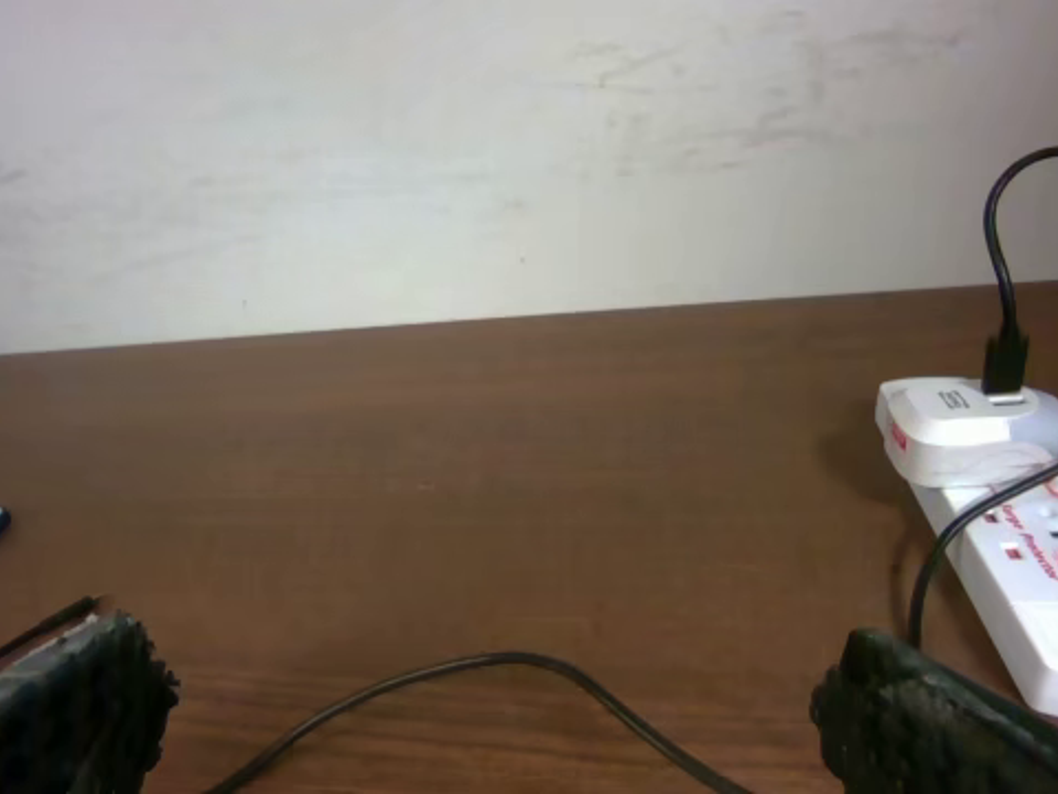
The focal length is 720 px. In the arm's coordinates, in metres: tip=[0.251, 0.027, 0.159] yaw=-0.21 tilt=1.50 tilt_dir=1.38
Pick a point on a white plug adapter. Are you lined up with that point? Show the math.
White plug adapter: pixel (970, 426)
Spot straight below the gripper: below the picture
Error right in the picture: about 0.196 m
Error up in the picture: about 0.209 m
Picture right, in the arm's axes = (cos(yaw), sin(yaw)) = (cos(-0.21), sin(-0.21)) = (0.978, -0.208)
Picture up, in the arm's axes = (-sin(yaw), cos(yaw)) = (0.208, 0.978)
Move = error right * picture right + error up * picture up = 0.196 * (0.978, -0.208) + 0.209 * (0.208, 0.978) = (0.235, 0.164) m
New position = tip + move = (0.251, 0.027) + (0.235, 0.164) = (0.486, 0.191) m
Length of the move = sqrt(0.235^2 + 0.164^2) = 0.287 m
Lined up (within 0.02 m)? 0.287 >= 0.02, so no
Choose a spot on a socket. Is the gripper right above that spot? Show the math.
Socket: pixel (1034, 552)
Spot straight below the gripper: below the picture
Error right in the picture: about 0.197 m
Error up in the picture: about 0.156 m
Picture right, in the arm's axes = (cos(yaw), sin(yaw)) = (cos(-0.21), sin(-0.21)) = (0.978, -0.208)
Picture up, in the arm's axes = (-sin(yaw), cos(yaw)) = (0.208, 0.978)
Move = error right * picture right + error up * picture up = 0.197 * (0.978, -0.208) + 0.156 * (0.208, 0.978) = (0.225, 0.112) m
New position = tip + move = (0.251, 0.027) + (0.225, 0.112) = (0.476, 0.139) m
Length of the move = sqrt(0.225^2 + 0.112^2) = 0.251 m
Lined up (within 0.02 m)? 0.251 >= 0.02, so no
